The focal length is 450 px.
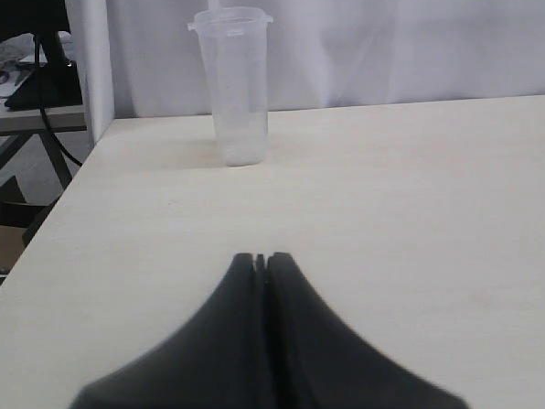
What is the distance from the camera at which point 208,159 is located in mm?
564

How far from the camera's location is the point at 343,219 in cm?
44.8

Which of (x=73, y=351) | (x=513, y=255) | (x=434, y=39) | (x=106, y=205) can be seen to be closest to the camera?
(x=73, y=351)

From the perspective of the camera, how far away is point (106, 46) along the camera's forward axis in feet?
1.977

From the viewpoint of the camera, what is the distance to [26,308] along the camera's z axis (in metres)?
0.373

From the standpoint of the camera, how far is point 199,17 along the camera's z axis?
0.490 metres

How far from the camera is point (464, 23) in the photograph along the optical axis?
61.4cm

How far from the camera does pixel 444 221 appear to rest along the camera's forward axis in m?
0.436

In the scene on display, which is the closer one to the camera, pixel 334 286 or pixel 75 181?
pixel 334 286

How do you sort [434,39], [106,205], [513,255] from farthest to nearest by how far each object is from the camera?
[434,39]
[106,205]
[513,255]

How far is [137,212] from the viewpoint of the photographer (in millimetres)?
476

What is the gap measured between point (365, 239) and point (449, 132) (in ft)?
0.833

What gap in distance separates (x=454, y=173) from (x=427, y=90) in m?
0.211

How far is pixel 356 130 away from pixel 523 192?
21.8 cm

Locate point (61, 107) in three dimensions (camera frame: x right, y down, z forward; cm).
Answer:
(-35.0, -16.1, 74.4)

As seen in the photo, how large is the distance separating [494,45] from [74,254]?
1.976 ft

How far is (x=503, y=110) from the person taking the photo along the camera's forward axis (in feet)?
2.080

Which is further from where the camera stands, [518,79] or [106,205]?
[518,79]

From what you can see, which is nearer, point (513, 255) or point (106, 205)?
point (513, 255)

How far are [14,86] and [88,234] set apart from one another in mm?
550

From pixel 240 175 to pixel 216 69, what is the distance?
12.4 cm

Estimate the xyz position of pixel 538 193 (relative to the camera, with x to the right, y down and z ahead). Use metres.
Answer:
(0.271, -0.012, 0.467)

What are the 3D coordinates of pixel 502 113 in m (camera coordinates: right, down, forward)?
(0.319, -0.127, 0.629)
